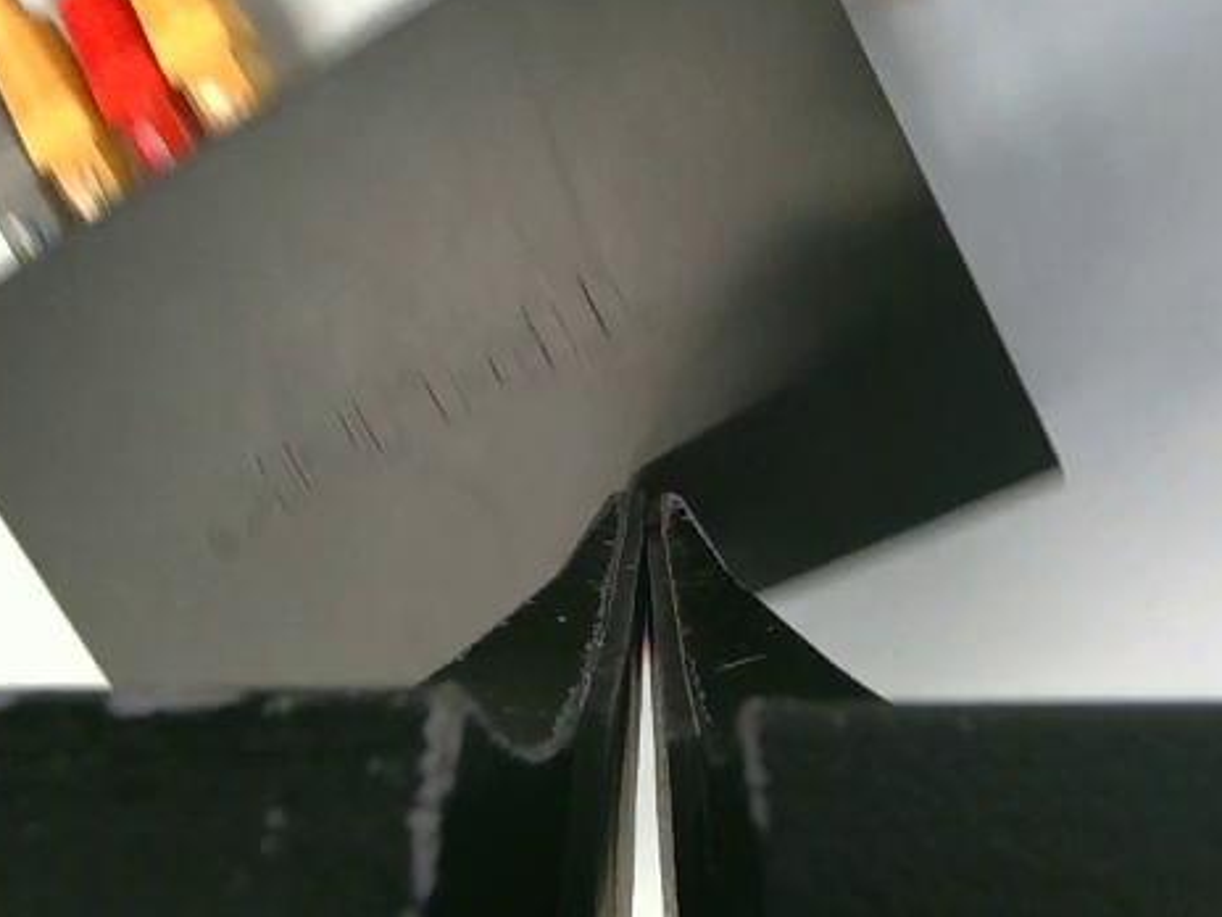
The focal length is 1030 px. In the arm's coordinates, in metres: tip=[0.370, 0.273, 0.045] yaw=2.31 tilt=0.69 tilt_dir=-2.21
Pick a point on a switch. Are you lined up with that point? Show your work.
Switch: pixel (456, 338)
Spot straight below the gripper: (665, 475)
Offset right in the picture ≈ -0.026 m
Offset up in the picture ≈ 0.025 m
Picture right, in the arm's axes = (cos(yaw), sin(yaw)) = (cos(2.31), sin(2.31)) = (-0.674, 0.739)
Picture up, in the arm's axes = (-sin(yaw), cos(yaw)) = (-0.739, -0.674)
Move = offset right × picture right + offset up × picture up = -0.026 × (-0.674, 0.739) + 0.025 × (-0.739, -0.674) = (-0.001, -0.036) m
New position = tip + move = (0.370, 0.273) + (-0.001, -0.036) = (0.369, 0.237) m
Length of the move = √((-0.001)² + (-0.036)²) = 0.036 m
Lined up (within 0.02 m)? 0.036 ≥ 0.02, so no
